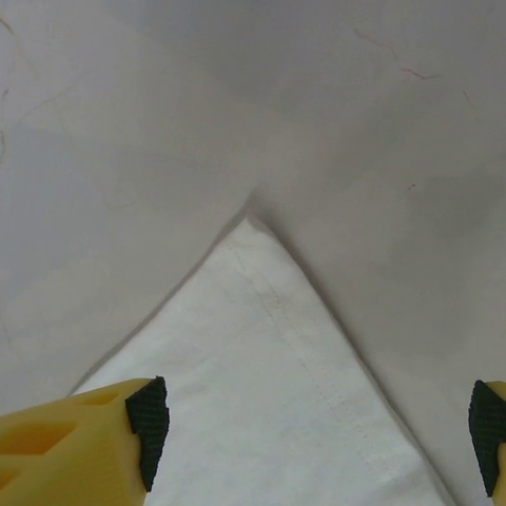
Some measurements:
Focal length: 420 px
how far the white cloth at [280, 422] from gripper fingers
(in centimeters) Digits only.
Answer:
7.0
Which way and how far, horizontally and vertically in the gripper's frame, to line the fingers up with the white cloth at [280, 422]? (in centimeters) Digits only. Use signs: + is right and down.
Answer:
[-1.4, 5.5]
